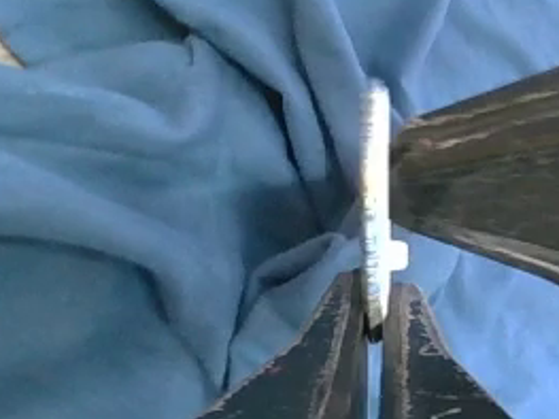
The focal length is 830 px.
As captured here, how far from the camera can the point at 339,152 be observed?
24.3 centimetres

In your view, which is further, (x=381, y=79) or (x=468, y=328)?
(x=468, y=328)

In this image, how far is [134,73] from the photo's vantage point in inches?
9.03

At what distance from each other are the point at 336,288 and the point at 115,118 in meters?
0.100

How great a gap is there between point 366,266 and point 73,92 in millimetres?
119

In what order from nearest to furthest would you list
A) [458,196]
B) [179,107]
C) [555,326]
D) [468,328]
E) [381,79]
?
[458,196]
[179,107]
[381,79]
[468,328]
[555,326]

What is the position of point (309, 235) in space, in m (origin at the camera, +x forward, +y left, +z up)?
(0.252, -0.009, -0.008)

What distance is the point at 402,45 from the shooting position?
307mm

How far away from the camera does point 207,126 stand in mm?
234

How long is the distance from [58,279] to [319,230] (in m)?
0.076

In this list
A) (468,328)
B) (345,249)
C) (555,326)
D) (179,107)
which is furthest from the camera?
(555,326)

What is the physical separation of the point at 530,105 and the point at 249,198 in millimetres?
141

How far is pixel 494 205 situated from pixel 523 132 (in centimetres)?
1.2

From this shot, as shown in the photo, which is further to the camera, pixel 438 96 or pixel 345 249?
pixel 438 96

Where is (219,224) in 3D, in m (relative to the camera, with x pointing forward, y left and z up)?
(0.242, 0.016, -0.004)

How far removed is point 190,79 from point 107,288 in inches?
2.34

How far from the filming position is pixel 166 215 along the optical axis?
0.233m

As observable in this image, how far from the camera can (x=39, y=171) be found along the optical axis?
0.210 metres

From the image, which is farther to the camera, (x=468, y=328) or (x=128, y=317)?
(x=468, y=328)

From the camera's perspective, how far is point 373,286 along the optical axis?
0.121 m

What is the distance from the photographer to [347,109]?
0.794 ft

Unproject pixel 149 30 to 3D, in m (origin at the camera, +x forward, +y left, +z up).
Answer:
(0.242, 0.036, 0.050)

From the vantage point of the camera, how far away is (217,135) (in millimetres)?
238
